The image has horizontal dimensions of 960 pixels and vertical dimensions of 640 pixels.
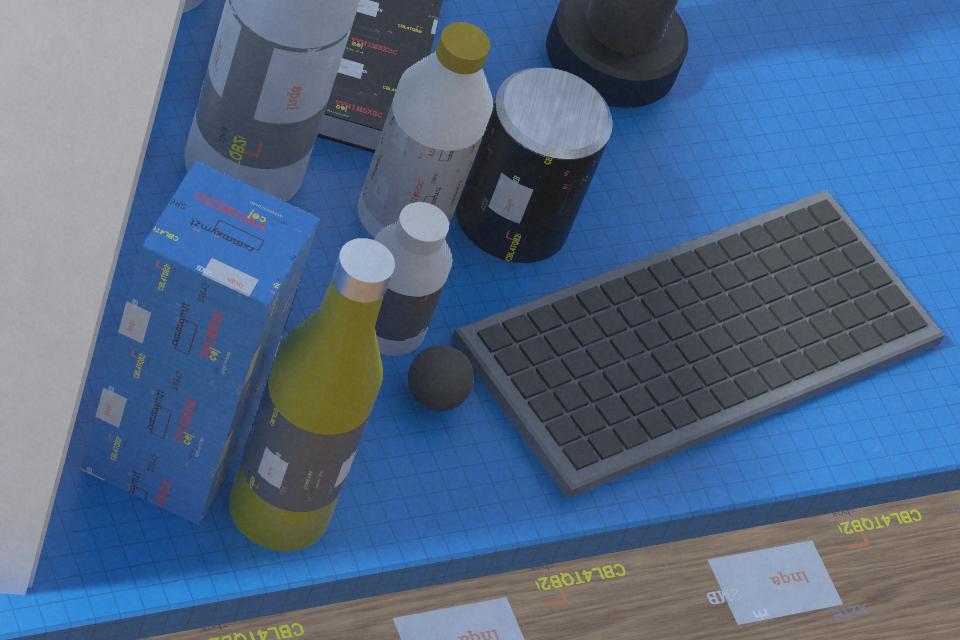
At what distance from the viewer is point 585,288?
2.070m

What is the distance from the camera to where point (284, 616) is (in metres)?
3.029

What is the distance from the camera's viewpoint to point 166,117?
82.27 inches

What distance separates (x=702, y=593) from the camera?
10.379 feet

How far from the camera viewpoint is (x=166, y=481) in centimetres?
188.5

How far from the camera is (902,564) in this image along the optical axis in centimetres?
324.6

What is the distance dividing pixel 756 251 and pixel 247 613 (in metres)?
0.438

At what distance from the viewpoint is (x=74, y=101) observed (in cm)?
152.7

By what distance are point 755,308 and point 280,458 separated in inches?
15.28

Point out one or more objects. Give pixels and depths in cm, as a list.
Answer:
- keyboard (695, 341): 206.1 cm
- box (197, 340): 178.9 cm

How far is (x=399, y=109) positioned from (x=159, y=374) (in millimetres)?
268

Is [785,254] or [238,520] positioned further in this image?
[785,254]

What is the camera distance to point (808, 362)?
2074 millimetres

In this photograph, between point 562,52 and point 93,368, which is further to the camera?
point 562,52

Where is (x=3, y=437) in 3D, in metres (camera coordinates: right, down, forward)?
(-0.248, 0.061, 1.728)

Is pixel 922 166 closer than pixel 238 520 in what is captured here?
No

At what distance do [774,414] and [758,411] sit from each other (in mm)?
22

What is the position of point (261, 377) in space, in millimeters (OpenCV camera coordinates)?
(-123, 32, 1871)
